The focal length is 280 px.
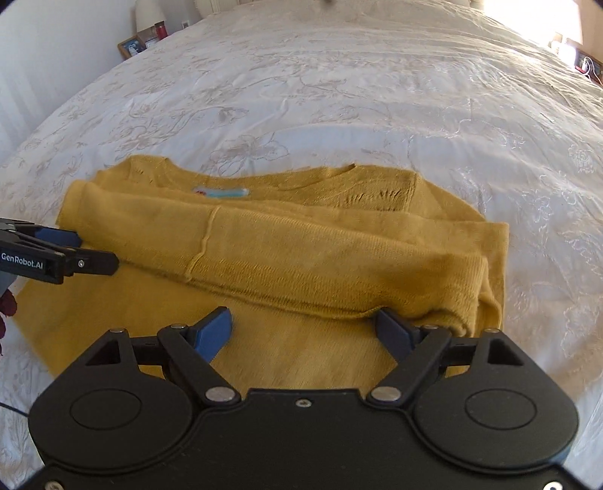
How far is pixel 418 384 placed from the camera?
0.198ft

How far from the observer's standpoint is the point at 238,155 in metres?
0.25

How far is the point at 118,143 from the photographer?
32.0 centimetres

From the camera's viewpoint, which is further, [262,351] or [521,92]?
[521,92]

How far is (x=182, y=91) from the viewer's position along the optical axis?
416 mm

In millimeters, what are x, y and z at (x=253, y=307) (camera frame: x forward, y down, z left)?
(159, 34, 31)

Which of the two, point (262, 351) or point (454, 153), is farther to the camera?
point (454, 153)

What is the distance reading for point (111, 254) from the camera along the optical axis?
0.17m

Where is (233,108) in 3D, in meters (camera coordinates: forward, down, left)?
(0.313, -0.175, 0.092)

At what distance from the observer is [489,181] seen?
0.653ft

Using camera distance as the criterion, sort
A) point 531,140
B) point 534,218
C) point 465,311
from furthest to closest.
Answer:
point 531,140
point 534,218
point 465,311

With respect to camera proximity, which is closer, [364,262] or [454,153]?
[364,262]

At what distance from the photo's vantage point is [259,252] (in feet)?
0.56

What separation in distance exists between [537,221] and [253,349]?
0.23 meters

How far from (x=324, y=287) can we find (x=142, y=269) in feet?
0.45

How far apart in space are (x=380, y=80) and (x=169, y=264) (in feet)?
1.18

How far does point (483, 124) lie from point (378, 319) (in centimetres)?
27.0

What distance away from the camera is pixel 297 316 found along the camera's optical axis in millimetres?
153

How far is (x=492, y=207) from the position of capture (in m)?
0.18

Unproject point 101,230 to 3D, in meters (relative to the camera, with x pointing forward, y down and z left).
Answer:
(0.202, -0.016, 0.184)

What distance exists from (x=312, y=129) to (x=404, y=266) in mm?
173

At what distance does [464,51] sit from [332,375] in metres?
0.72

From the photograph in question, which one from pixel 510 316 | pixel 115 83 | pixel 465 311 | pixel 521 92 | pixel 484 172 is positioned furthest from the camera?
pixel 115 83
